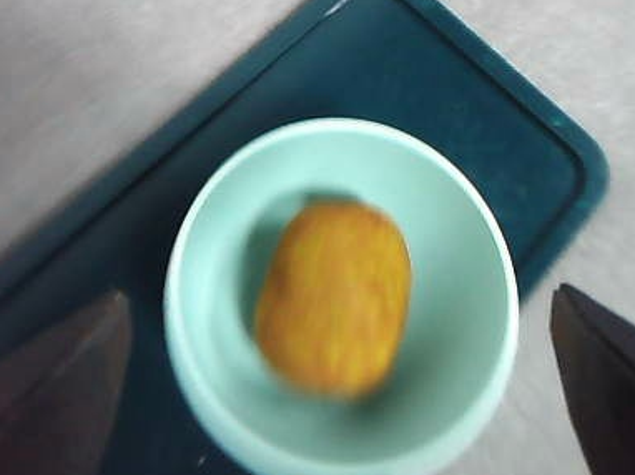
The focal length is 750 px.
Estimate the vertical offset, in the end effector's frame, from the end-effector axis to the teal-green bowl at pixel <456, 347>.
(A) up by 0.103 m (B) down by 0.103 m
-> B
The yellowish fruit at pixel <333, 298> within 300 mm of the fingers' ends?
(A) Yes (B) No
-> A
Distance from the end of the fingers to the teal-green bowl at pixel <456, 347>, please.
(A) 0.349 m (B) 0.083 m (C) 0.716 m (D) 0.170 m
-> D
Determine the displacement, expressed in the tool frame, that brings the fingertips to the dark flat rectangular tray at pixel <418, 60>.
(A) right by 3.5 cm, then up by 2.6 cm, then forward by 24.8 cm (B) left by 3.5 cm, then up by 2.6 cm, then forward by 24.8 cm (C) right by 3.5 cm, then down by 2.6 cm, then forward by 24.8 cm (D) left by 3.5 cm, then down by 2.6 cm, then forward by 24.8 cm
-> C
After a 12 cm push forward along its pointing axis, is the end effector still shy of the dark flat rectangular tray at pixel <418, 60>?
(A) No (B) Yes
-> B
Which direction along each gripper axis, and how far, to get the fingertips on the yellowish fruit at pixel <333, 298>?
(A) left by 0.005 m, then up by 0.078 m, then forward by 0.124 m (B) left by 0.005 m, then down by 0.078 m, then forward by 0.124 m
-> B
